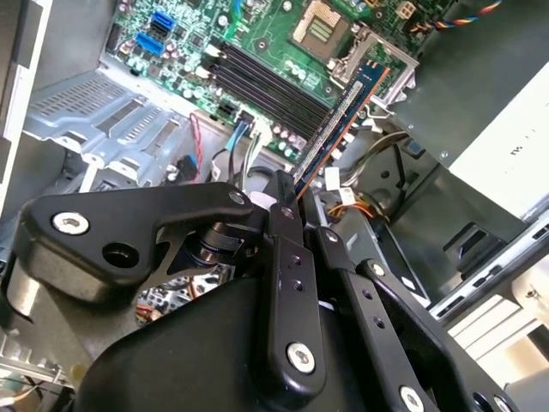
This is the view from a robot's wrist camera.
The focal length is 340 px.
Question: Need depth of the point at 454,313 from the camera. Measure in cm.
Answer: 27.1 centimetres

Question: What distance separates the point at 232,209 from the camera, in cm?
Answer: 10.1 centimetres

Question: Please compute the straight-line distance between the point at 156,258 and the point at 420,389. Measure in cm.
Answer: 6.8 centimetres

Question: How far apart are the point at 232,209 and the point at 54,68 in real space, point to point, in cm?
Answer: 22.7 centimetres

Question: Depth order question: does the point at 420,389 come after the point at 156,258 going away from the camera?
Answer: nope

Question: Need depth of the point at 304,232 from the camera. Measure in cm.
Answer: 12.7 centimetres

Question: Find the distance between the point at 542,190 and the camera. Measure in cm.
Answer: 22.7 centimetres

